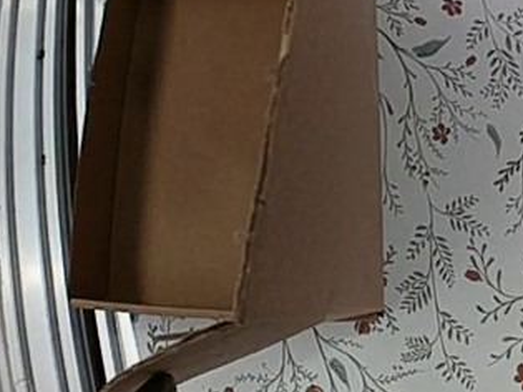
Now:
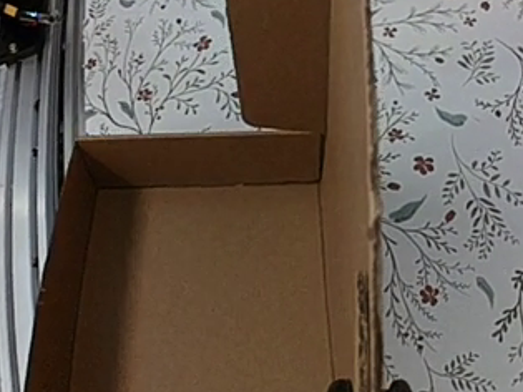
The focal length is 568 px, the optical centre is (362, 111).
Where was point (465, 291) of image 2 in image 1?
[475, 136]
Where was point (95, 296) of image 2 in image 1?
[109, 93]
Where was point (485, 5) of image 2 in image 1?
out of view
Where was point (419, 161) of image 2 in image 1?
[448, 2]
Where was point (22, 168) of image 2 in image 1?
out of view
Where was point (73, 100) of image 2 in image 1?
out of view
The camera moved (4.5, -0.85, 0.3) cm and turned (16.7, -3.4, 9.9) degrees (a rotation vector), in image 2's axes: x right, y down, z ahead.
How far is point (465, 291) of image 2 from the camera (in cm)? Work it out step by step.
Match in image 1: (475, 136)
Lens distortion: too large to triangulate
Estimated depth ≈ 37.1 cm
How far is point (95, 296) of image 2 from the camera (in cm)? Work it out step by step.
Match in image 1: (109, 93)
Lens distortion: too large to triangulate
Estimated depth ≈ 35.4 cm
